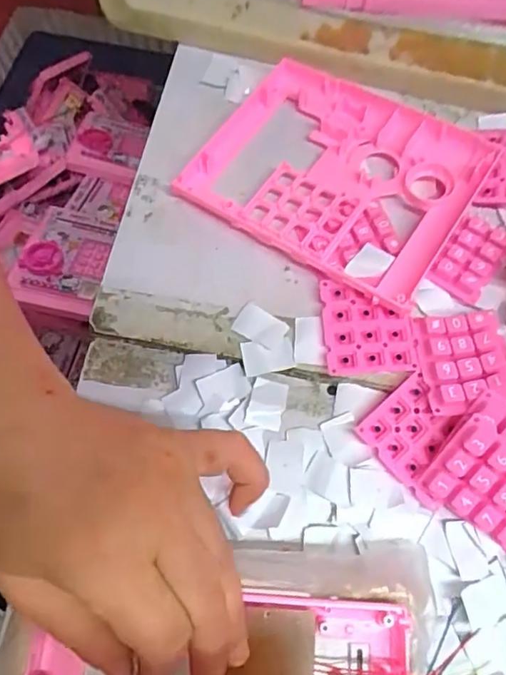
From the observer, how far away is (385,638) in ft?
0.81

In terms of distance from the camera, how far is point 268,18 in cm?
38.7

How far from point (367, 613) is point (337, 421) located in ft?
0.33

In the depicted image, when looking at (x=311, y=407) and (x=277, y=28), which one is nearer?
(x=311, y=407)

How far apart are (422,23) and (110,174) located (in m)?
0.57

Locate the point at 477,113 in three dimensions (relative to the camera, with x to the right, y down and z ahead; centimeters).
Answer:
(15.7, -15.6, 38.3)

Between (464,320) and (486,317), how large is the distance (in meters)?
0.01

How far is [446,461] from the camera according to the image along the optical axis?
0.28 m

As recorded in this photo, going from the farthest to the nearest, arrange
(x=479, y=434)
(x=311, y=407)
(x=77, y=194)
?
(x=77, y=194) → (x=311, y=407) → (x=479, y=434)

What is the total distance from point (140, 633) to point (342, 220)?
0.811ft

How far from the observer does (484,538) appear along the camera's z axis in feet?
0.95

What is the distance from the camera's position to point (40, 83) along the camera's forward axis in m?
0.99

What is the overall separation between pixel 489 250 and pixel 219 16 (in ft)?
0.81

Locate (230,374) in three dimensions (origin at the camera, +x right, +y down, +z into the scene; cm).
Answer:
(-1.3, 2.2, 31.7)

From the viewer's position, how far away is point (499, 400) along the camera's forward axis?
0.918 feet

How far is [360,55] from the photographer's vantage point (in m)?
0.37

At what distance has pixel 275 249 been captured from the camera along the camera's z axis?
33.3cm

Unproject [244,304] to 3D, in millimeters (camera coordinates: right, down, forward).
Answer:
(-5, -20, 327)

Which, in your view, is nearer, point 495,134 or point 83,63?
point 495,134

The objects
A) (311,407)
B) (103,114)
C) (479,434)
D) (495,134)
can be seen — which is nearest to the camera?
(479,434)

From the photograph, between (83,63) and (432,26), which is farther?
(83,63)

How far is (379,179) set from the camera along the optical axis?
1.125ft
